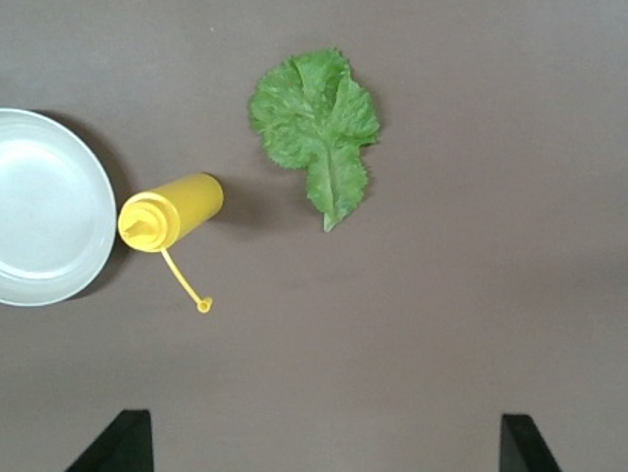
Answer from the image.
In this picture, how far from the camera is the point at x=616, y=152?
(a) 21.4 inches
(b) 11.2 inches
(a) 21.4 inches

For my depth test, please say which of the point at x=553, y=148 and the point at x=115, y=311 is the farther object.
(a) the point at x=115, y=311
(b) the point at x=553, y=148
(a) the point at x=115, y=311

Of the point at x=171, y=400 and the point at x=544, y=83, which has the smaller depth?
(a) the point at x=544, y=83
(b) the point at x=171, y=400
(a) the point at x=544, y=83

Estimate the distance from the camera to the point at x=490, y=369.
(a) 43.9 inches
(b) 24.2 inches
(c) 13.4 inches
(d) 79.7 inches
(b) 24.2 inches

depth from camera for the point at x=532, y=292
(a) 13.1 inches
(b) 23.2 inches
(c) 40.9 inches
(b) 23.2 inches

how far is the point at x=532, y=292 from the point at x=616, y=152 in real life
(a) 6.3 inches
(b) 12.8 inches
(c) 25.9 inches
(a) 6.3 inches

